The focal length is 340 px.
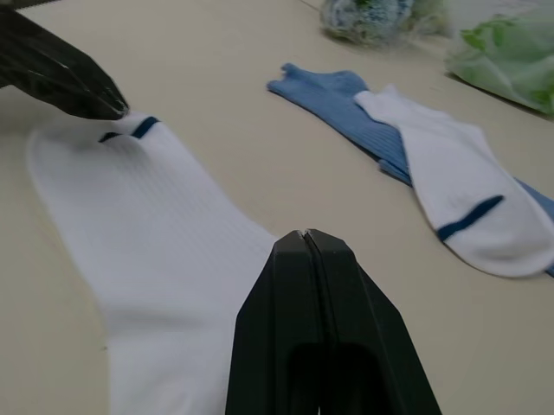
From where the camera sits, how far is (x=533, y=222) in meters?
0.188

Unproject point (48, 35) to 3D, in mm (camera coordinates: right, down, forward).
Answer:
(-113, -85, 165)

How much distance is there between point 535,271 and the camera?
0.179m

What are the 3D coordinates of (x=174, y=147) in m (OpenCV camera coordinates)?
(-0.064, -0.037, 0.209)

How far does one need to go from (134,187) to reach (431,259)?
16.0cm

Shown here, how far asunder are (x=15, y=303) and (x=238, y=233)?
90 mm

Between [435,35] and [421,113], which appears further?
[435,35]

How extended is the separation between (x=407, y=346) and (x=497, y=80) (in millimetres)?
440

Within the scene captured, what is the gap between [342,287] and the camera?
0.067 m

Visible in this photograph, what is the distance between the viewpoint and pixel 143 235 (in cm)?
15.3

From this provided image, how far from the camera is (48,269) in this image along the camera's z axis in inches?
5.27

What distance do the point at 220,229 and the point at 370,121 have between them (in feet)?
0.552

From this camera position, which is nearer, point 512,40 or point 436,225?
point 436,225

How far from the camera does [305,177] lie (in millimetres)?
212

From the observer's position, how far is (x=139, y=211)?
0.540 feet

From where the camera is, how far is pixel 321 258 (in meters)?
0.074

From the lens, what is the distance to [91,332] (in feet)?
0.385

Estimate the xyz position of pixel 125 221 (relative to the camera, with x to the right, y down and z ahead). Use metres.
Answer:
(-0.071, 0.007, 0.158)

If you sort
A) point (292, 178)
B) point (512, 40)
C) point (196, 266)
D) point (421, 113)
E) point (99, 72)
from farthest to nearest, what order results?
1. point (512, 40)
2. point (421, 113)
3. point (292, 178)
4. point (99, 72)
5. point (196, 266)

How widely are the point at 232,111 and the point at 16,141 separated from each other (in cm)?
13.8

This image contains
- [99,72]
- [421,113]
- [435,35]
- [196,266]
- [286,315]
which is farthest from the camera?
[435,35]

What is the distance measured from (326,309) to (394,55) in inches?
18.81
